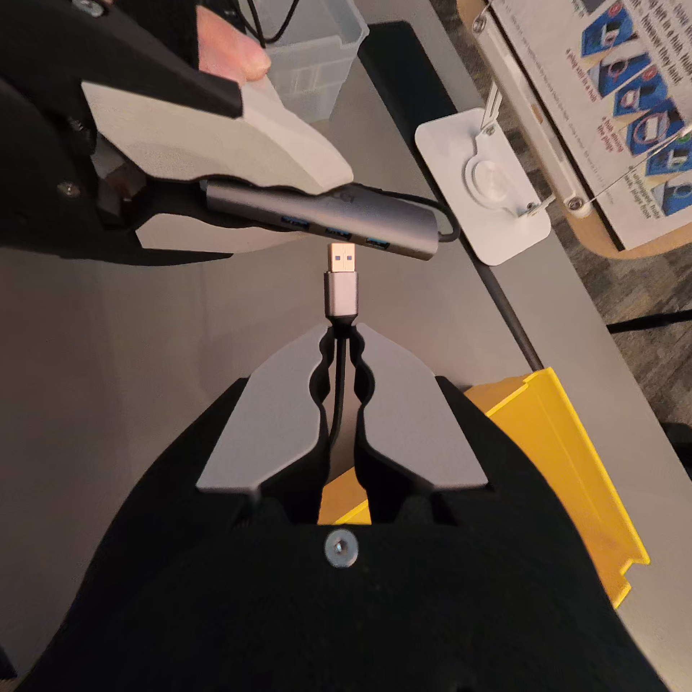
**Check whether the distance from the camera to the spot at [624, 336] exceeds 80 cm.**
yes

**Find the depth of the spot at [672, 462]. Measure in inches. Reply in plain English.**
The depth of the spot at [672, 462] is 18.3 in.

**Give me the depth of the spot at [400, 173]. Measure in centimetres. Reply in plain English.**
The range from the camera to the spot at [400, 173] is 39.2 cm.

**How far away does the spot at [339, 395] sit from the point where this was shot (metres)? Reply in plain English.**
The distance between the lens and the spot at [339, 395] is 0.150 m.

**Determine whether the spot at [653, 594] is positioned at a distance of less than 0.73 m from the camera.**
yes

